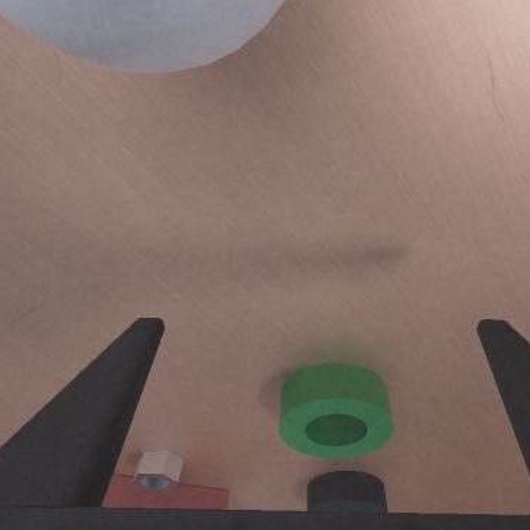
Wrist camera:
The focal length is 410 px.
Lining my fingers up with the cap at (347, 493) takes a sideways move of 21 mm to the right.
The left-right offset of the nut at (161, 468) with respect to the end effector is 95 mm to the left.
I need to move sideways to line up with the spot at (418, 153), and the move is 33 mm to the right.
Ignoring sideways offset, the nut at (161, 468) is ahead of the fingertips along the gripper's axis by 25 mm.
